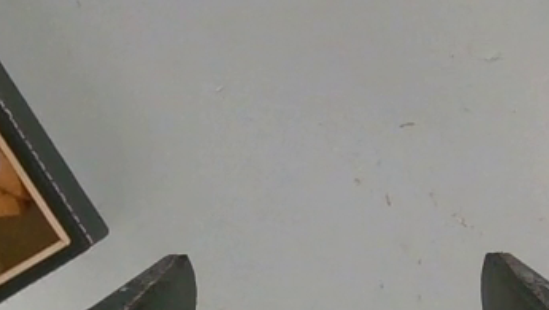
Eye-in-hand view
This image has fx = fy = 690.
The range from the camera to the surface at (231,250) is 323 mm.
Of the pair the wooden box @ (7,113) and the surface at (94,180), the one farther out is the surface at (94,180).
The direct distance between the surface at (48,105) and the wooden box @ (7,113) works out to 47 mm.
